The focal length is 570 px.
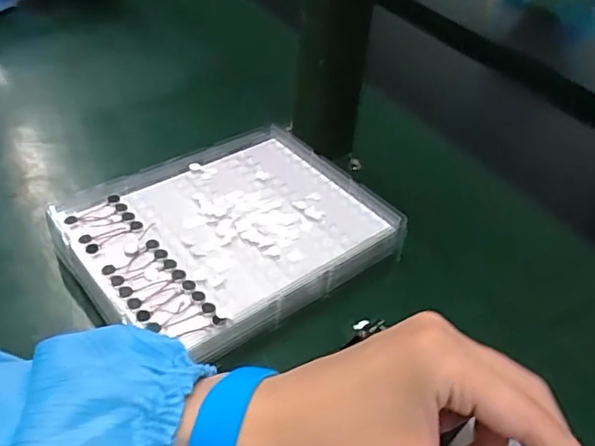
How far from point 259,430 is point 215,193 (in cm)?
25.6

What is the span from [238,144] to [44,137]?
7.87 inches

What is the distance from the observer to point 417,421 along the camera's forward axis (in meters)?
0.21

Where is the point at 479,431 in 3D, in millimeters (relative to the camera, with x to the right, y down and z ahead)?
(77, 88, 242)

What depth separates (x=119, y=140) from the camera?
59.4 cm

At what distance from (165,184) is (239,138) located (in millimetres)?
83

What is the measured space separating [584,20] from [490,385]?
1398mm

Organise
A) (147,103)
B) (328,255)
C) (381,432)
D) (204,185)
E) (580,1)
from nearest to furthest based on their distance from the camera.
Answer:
(381,432), (328,255), (204,185), (147,103), (580,1)

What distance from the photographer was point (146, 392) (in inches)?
9.26

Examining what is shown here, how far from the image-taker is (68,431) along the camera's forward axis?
0.705 feet

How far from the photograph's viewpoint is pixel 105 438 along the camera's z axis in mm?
218

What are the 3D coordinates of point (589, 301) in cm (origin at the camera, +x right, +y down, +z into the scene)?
(22.4, 6.1, 44.0)

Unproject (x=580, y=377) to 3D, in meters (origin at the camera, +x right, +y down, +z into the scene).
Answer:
(0.199, 0.109, 0.403)

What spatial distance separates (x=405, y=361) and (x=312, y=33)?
0.34 metres

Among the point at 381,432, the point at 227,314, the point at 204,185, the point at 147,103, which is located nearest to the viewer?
the point at 381,432

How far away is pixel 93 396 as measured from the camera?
8.99 inches

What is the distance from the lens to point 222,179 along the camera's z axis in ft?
1.55

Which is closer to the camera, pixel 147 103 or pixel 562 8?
pixel 147 103

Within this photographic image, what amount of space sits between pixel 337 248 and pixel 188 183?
13.5 cm

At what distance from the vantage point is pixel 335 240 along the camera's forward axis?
42.1 centimetres

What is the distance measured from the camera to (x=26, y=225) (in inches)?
18.18

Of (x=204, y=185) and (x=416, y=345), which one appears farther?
(x=204, y=185)
